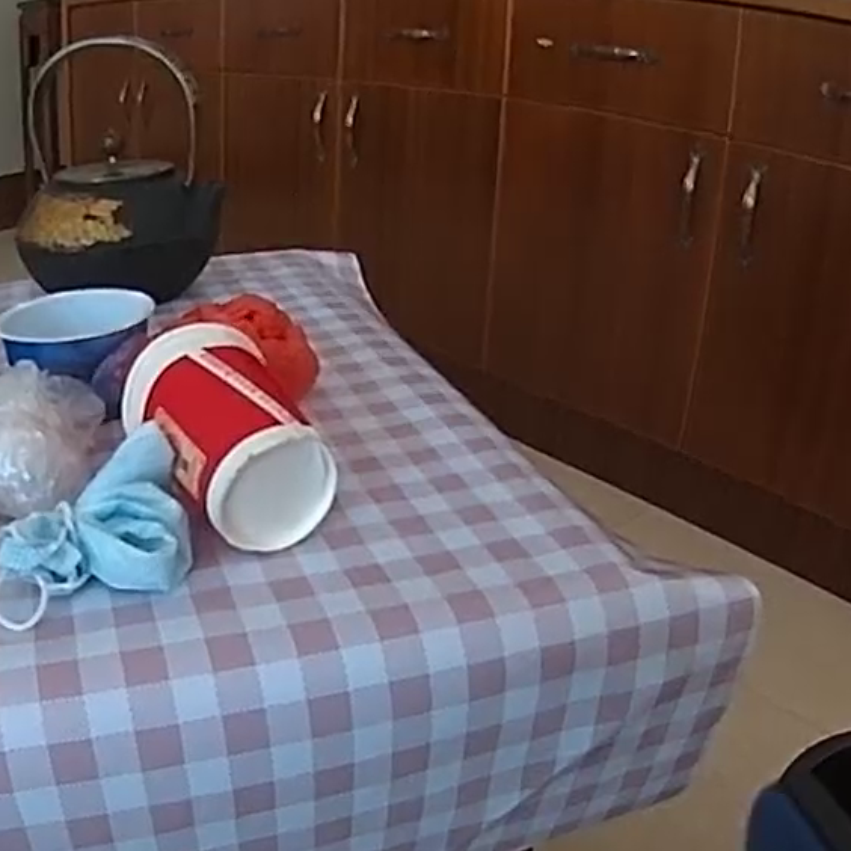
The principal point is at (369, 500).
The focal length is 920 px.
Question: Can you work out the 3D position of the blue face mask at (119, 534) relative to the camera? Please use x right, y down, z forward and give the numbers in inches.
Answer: [-3.3, 0.2, 13.0]

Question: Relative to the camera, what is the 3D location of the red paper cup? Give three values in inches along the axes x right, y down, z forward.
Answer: [-1.4, -0.7, 13.2]

